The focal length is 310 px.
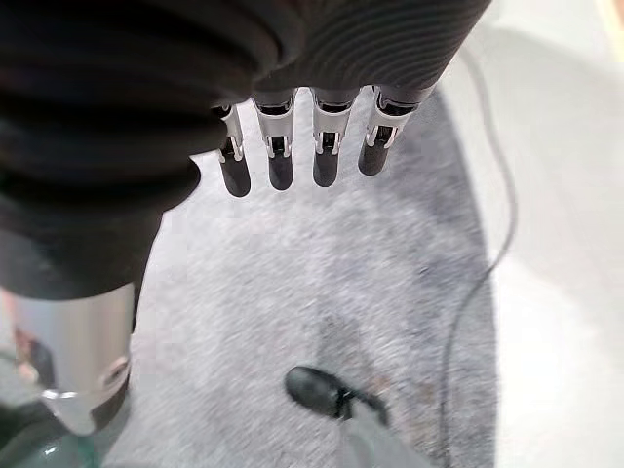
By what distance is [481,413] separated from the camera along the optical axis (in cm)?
54.0

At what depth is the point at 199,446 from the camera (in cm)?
56.1

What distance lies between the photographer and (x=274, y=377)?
0.59 meters

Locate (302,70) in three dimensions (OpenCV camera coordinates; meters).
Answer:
(0.001, -0.058, 0.100)

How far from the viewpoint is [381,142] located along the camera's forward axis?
18.0 centimetres

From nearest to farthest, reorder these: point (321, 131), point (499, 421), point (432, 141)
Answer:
point (321, 131) < point (499, 421) < point (432, 141)

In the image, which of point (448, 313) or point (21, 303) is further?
point (448, 313)

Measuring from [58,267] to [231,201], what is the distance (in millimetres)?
704

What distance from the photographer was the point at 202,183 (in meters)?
0.75

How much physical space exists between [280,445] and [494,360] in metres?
0.42

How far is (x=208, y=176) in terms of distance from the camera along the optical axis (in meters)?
0.75

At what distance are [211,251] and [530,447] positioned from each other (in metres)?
0.71

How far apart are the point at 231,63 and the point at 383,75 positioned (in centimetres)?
6.3

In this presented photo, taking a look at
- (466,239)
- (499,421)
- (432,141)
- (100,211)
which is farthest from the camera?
(432,141)

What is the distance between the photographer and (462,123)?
741 mm

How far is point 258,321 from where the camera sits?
24.62 inches

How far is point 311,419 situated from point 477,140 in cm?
71.0

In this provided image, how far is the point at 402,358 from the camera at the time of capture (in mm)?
579

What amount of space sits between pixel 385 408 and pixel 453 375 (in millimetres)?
139

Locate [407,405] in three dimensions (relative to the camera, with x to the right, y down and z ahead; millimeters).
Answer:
(196, 279, 553)

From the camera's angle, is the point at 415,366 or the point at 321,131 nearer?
the point at 321,131

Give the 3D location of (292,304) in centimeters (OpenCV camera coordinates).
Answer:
(-1.3, 11.3, 63.1)

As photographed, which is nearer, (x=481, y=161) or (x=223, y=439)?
(x=223, y=439)
